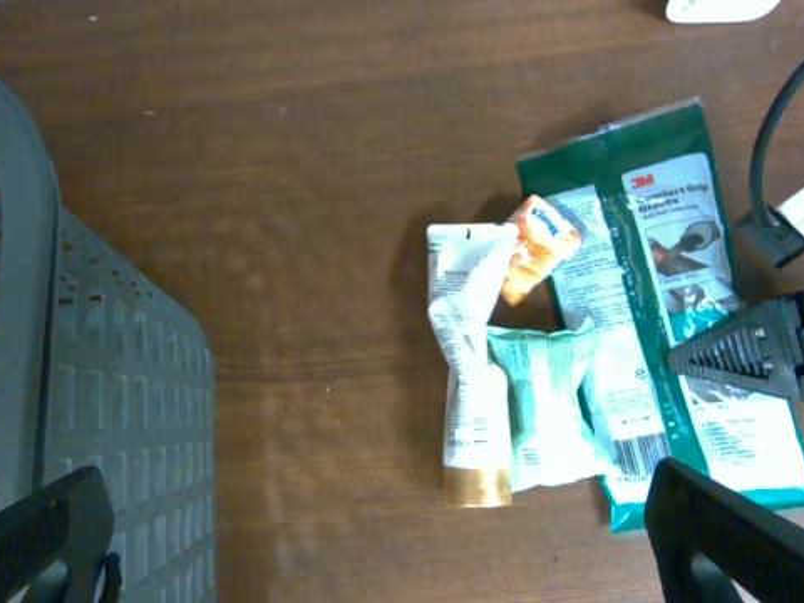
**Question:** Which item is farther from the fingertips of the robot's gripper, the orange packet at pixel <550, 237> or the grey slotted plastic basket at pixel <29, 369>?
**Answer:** The orange packet

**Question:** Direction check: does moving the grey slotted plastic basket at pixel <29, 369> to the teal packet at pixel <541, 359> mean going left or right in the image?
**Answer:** Right

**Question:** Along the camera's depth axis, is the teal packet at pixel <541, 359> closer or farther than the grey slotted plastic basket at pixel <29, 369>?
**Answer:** Farther

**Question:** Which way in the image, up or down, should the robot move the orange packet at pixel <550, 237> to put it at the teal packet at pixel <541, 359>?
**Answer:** Down

